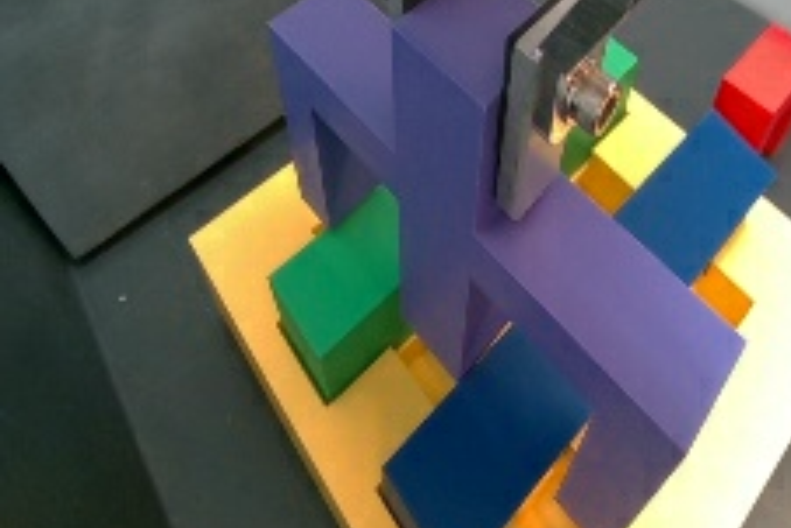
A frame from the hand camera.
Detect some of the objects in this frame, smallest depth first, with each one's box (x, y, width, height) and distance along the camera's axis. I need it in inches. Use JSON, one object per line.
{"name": "green block", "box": [270, 189, 140, 213], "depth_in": 8.5}
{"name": "blue block", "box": [616, 112, 158, 171], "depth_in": 9.4}
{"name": "green block", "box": [560, 38, 77, 137], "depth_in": 11.0}

